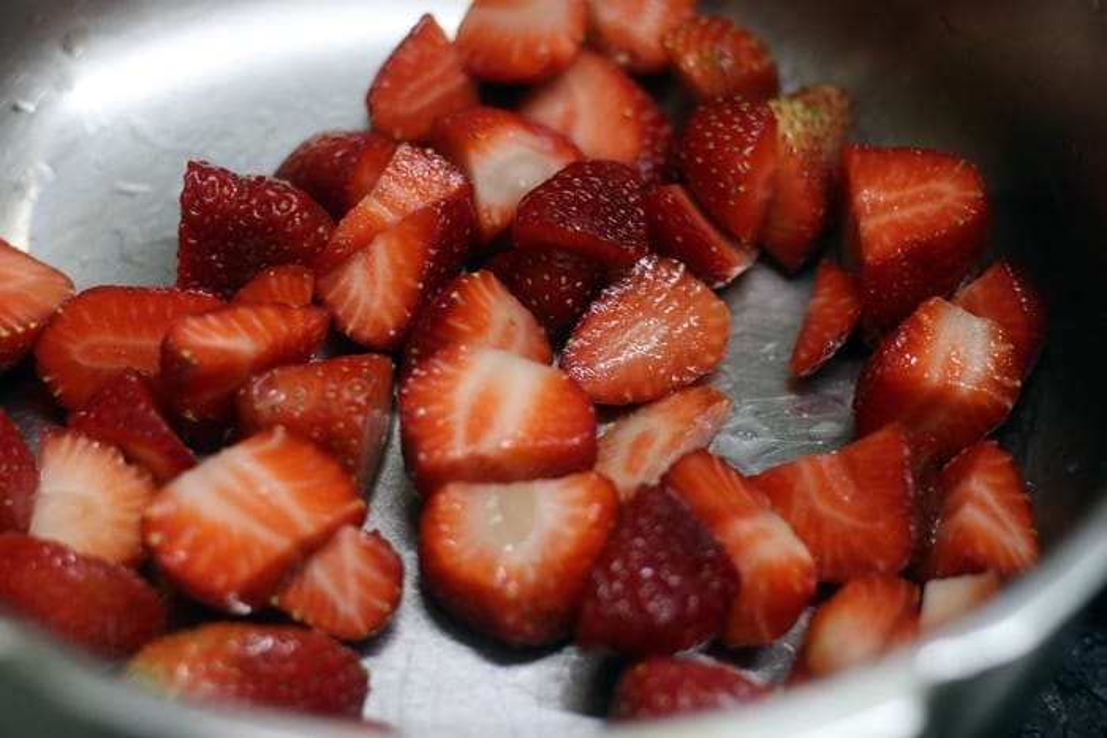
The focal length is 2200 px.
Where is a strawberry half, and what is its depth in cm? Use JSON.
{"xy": [249, 517], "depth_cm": 32.3}
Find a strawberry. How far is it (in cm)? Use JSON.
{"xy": [255, 669], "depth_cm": 30.9}
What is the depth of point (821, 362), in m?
0.379
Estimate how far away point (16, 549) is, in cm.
32.0
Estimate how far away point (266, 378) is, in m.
0.347
